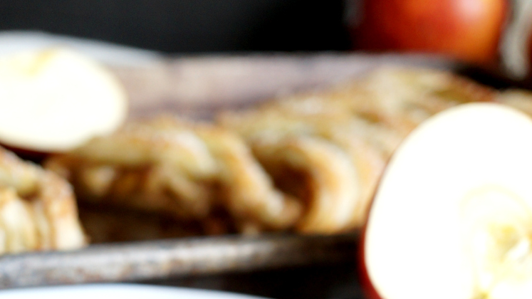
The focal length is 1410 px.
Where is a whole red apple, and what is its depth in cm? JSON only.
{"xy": [430, 4], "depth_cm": 70.1}
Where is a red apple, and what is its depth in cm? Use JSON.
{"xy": [40, 100], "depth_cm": 53.3}
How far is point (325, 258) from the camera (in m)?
0.449
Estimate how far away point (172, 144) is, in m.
0.485
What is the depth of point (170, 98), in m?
0.583
